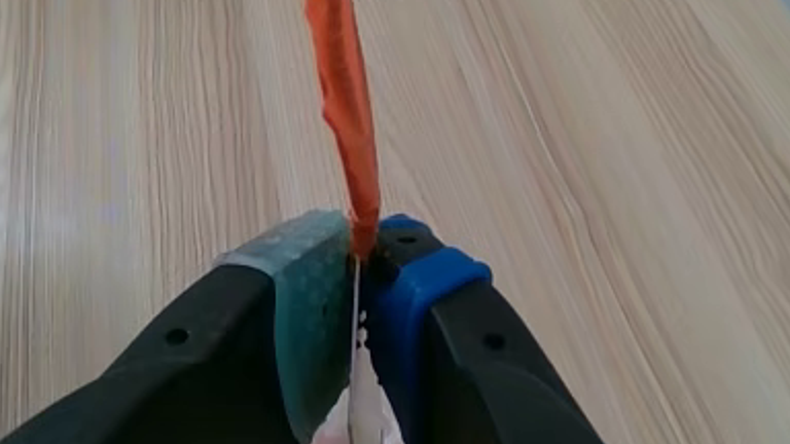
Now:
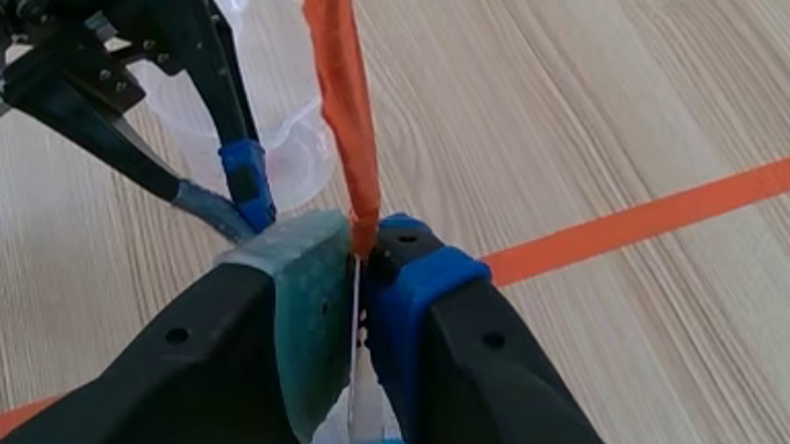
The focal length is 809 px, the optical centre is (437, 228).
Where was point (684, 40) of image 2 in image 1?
out of view
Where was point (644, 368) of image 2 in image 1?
out of view
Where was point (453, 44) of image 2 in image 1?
[543, 308]
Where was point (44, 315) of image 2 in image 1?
out of view
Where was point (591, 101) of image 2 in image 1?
[692, 394]
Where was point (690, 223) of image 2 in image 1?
out of view
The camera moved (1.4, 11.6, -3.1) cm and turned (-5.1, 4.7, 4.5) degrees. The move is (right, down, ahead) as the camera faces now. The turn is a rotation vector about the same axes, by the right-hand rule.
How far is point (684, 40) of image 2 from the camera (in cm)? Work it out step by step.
Same point in image 1: out of view, so can't triangulate
Depth ≈ 50.3 cm
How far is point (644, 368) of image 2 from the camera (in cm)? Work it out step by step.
Same point in image 1: out of view, so can't triangulate
Depth ≈ 39.4 cm
